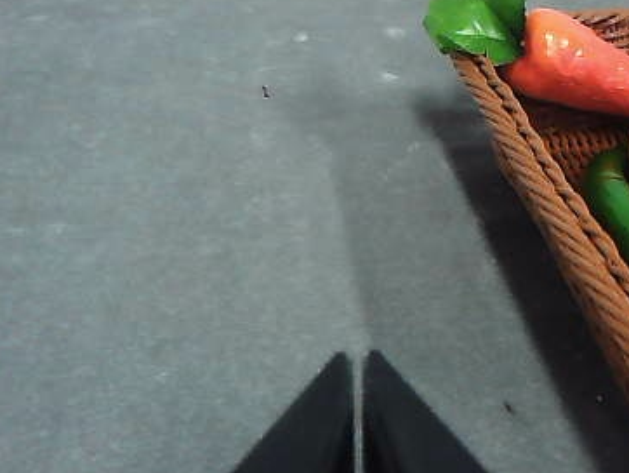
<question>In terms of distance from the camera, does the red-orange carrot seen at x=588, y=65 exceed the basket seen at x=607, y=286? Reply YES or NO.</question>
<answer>YES.</answer>
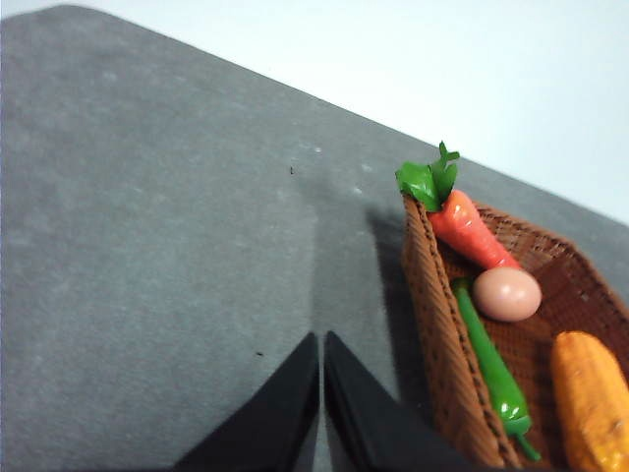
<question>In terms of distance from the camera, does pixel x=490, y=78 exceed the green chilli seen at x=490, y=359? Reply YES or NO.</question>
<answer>YES.</answer>
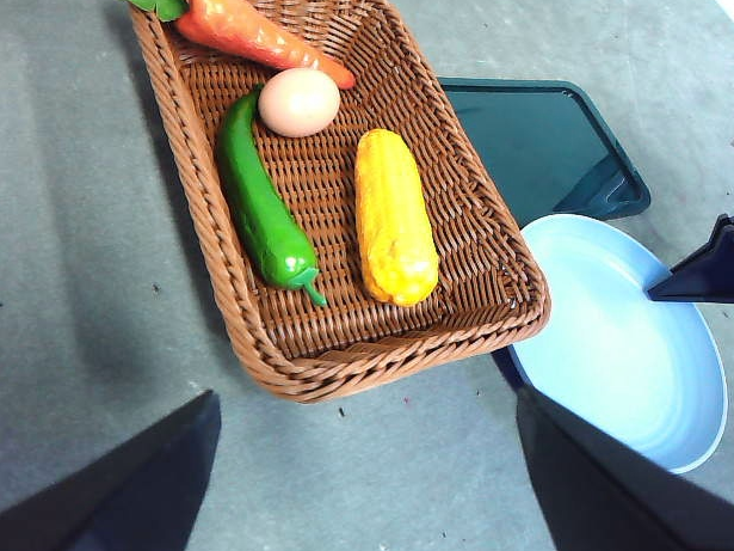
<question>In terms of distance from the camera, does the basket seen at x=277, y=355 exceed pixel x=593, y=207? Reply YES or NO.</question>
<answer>NO.</answer>
